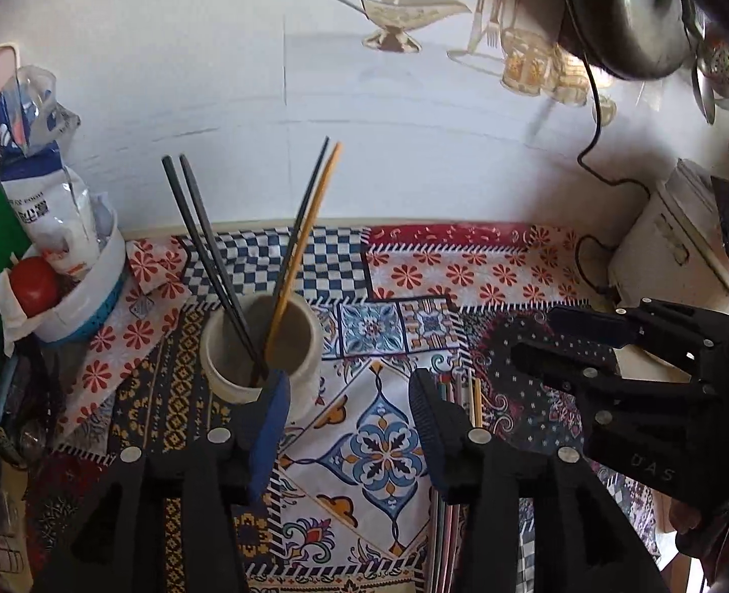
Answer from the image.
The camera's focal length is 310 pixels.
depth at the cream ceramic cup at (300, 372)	201mm.
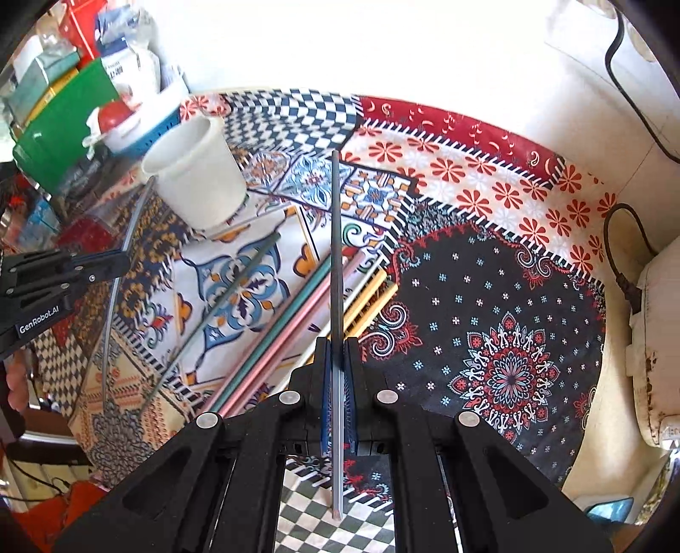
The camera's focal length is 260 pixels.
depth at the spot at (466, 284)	200mm.
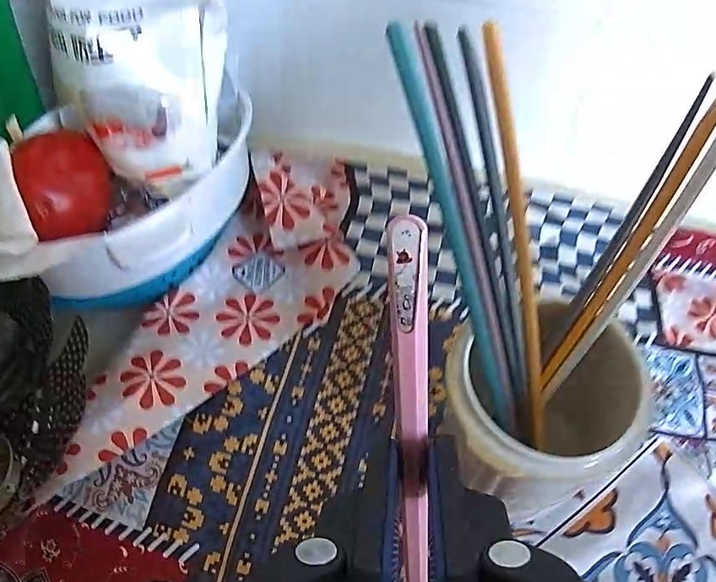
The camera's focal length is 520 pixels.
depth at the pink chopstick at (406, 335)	108mm.
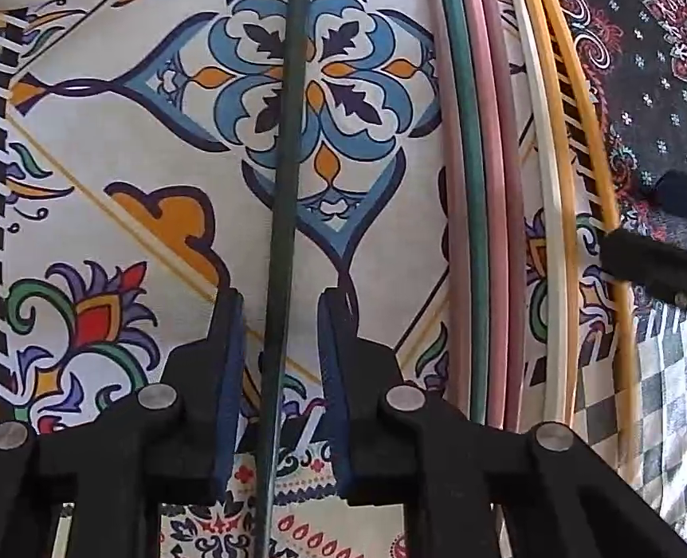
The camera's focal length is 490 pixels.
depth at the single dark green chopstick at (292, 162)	138mm.
